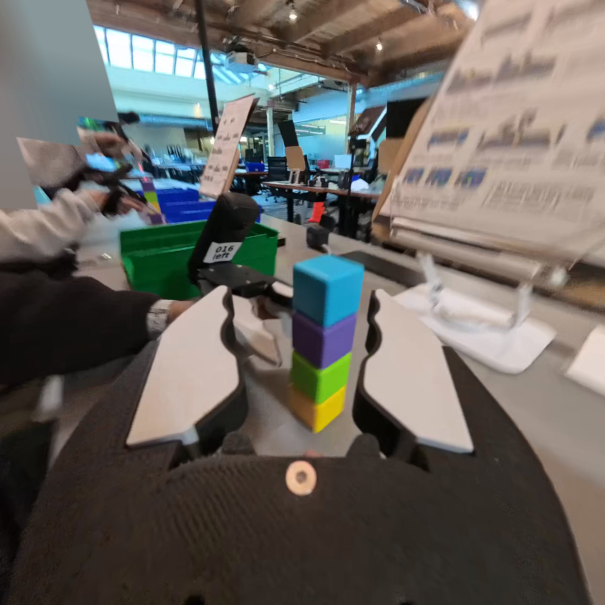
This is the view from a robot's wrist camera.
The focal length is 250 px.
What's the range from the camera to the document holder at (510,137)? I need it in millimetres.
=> 305 millimetres.
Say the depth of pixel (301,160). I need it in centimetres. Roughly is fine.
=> 269 centimetres.
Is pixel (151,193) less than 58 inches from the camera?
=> Yes.
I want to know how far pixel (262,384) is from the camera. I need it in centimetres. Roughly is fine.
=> 31 centimetres.
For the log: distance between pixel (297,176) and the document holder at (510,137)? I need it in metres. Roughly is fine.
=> 2.81 metres.
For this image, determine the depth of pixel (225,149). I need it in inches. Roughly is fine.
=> 47 inches.
